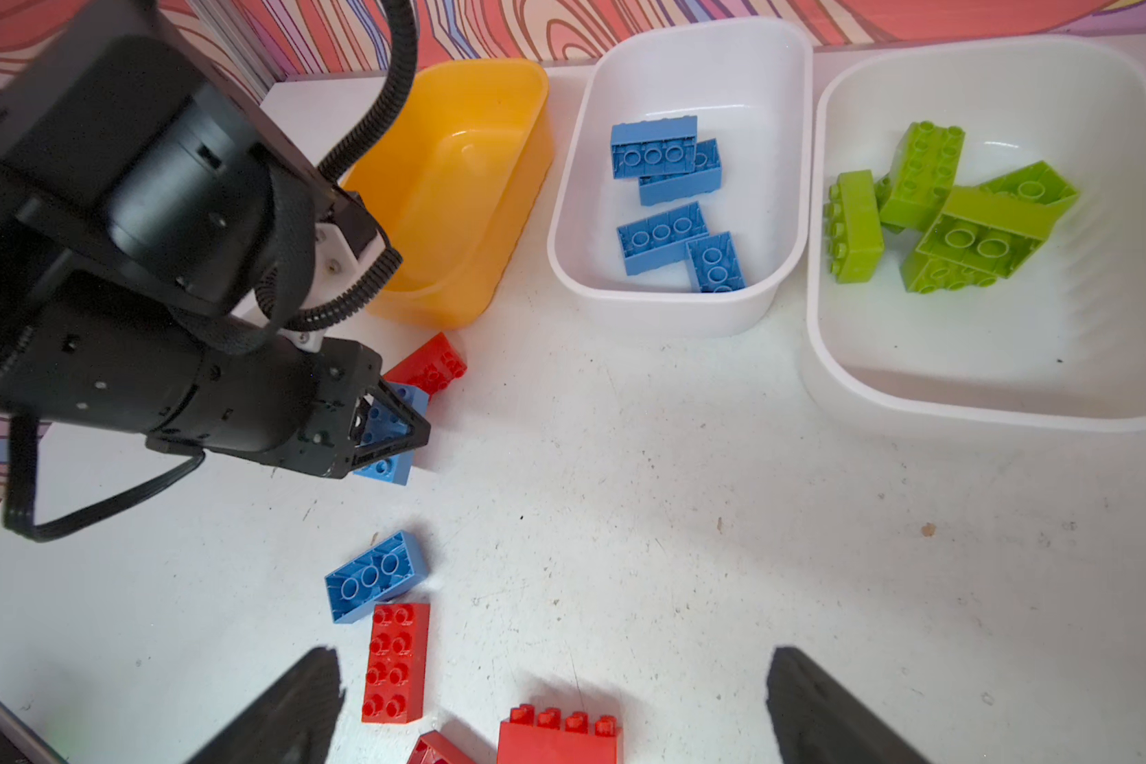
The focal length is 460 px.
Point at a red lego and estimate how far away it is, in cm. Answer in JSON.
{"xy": [580, 753], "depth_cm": 23.6}
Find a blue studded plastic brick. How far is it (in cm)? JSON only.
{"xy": [653, 241], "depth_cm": 36.0}
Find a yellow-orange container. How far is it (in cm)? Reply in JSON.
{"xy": [447, 178], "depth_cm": 47.5}
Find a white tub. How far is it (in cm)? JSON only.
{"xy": [727, 73], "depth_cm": 38.4}
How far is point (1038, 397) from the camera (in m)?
0.265
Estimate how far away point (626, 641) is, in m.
0.277
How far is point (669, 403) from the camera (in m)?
0.325
